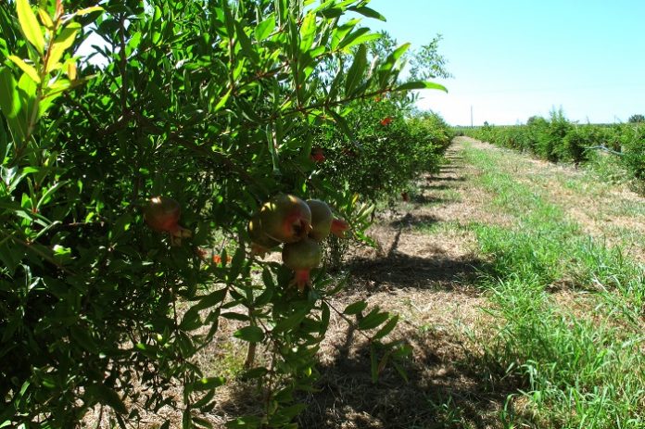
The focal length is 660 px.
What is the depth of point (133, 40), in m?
1.411
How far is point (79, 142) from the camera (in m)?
1.371
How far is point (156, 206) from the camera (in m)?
1.215
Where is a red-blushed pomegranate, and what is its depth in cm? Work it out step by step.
Location: (302, 259)
Edges: (299, 290), (305, 237)
Size in pixels = √((305 - 299)² + (290 - 237)²) = 53 px
Real size ≈ 8.9 cm
Depth = focal length × real size / size in pixels = 660 × 8.9 / 53 = 110.8 cm
